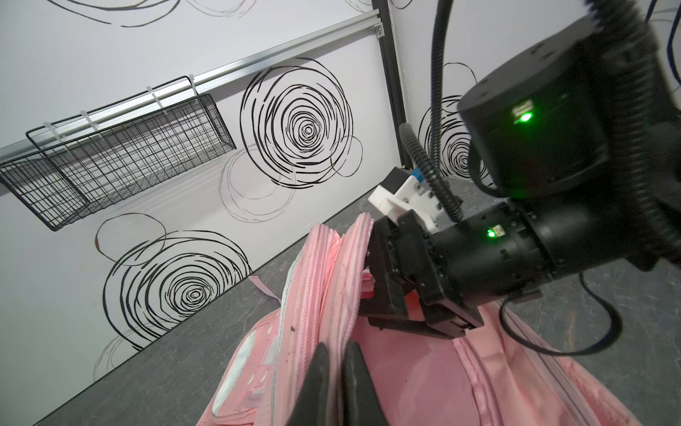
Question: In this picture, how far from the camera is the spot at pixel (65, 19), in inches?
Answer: 15.5 inches.

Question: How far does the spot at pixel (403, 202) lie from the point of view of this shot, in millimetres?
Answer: That's 222 millimetres.

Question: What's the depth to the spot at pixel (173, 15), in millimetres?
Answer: It's roughly 458 millimetres from the lens.

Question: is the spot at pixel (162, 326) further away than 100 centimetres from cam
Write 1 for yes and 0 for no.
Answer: 0

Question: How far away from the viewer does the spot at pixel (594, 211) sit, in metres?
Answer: Roughly 0.127 metres from the viewpoint.

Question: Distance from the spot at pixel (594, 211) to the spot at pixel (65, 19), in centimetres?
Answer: I get 71.3 centimetres.

